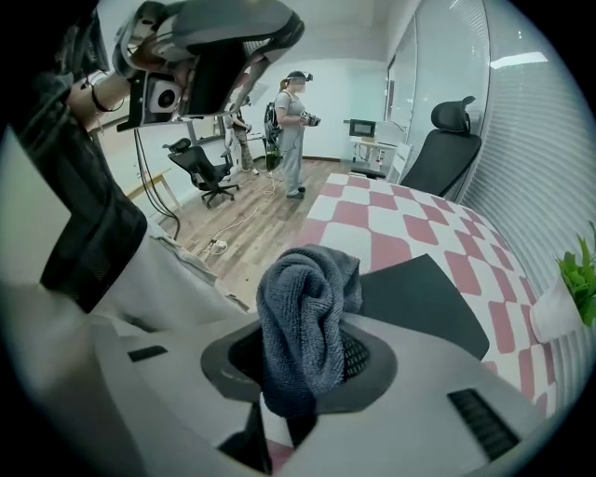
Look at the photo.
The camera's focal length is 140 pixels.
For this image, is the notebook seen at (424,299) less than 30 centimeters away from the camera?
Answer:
Yes.
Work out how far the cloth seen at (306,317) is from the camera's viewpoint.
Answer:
The depth is 6.4 centimeters.
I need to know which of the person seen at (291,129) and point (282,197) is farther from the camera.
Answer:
Point (282,197) is the farther one.
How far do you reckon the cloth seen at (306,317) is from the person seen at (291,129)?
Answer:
Roughly 167.5 centimeters in a straight line.
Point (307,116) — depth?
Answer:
Point (307,116) sits about 112.9 centimeters away.
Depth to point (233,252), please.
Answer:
It's roughly 120.8 centimeters from the lens.
